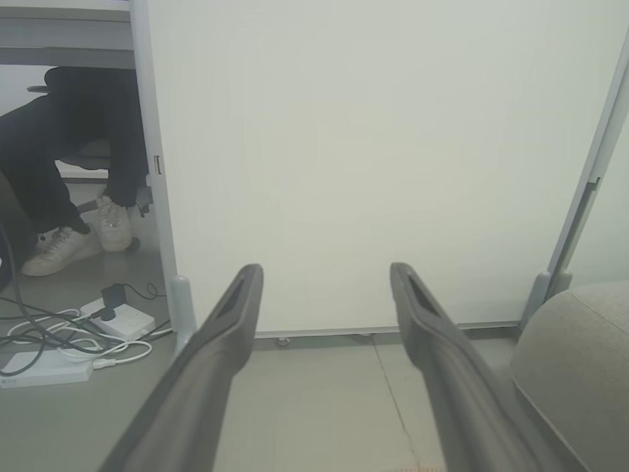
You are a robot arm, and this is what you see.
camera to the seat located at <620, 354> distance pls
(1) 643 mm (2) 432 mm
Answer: 2
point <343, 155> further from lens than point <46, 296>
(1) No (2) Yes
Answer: 1
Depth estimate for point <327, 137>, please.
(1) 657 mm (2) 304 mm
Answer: 1
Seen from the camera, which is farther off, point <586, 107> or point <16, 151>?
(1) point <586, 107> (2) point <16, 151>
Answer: 2
